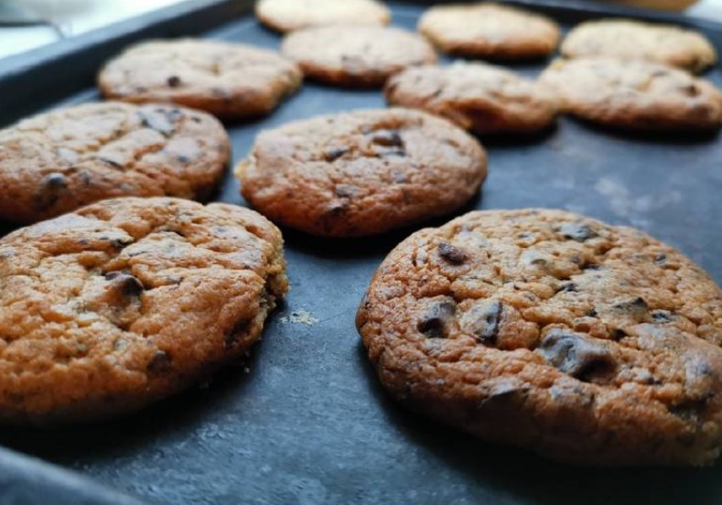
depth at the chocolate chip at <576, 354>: 20.6 centimeters
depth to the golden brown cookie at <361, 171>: 26.4 centimeters
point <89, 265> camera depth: 22.1 centimeters
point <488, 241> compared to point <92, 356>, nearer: point <92, 356>
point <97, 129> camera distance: 27.4 centimeters
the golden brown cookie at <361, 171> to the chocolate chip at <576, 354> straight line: 8.3 centimeters
